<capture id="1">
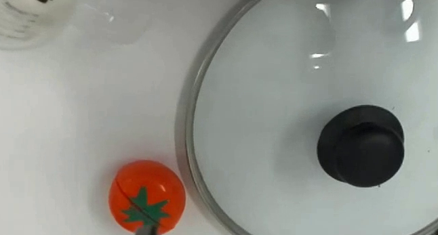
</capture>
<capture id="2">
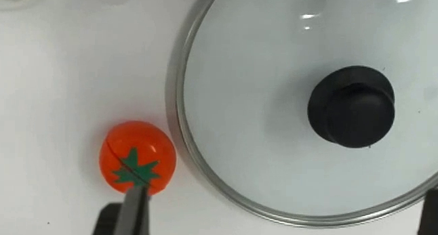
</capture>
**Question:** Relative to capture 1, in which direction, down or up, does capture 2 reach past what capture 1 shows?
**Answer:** Down.

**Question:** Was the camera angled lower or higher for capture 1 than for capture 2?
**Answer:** Higher.

